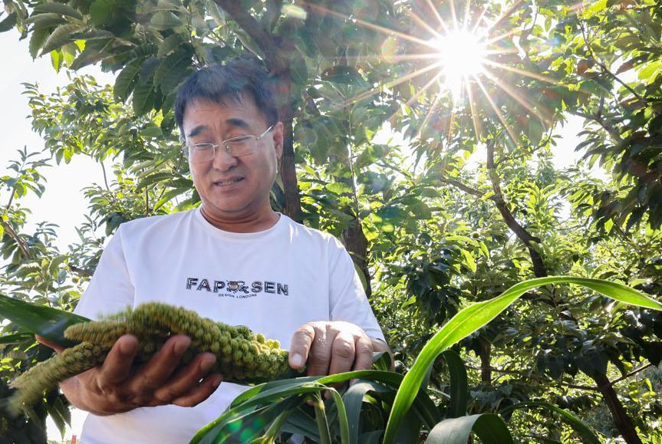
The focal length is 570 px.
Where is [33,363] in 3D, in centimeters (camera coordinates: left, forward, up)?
(130, 252, -62)

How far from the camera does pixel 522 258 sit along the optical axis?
4404 mm

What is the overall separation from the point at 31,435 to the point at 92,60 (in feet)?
5.22

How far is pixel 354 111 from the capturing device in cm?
288

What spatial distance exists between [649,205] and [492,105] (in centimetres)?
91

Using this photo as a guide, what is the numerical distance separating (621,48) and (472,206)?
15.4 feet

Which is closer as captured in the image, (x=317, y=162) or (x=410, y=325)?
(x=317, y=162)

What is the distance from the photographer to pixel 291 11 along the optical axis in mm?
2305

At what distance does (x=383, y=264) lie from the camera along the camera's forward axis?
4.05m

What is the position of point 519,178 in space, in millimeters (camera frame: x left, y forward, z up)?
(-1967, 5831, 452)

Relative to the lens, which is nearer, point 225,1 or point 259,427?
point 259,427

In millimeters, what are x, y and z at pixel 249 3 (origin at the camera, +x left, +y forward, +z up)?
(314, 2239, 850)

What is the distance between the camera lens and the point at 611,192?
3.55m

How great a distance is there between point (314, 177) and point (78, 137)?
2.85 metres

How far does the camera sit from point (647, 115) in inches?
98.7

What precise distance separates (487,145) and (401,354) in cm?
216

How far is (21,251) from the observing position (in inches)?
198

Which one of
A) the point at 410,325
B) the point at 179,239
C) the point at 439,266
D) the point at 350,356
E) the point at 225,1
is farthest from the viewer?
the point at 410,325

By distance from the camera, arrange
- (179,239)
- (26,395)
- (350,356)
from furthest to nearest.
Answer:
1. (179,239)
2. (350,356)
3. (26,395)

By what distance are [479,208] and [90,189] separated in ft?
15.2

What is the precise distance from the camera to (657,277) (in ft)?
11.8

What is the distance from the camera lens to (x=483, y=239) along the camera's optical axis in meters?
5.13

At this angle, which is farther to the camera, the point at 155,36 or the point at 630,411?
the point at 630,411
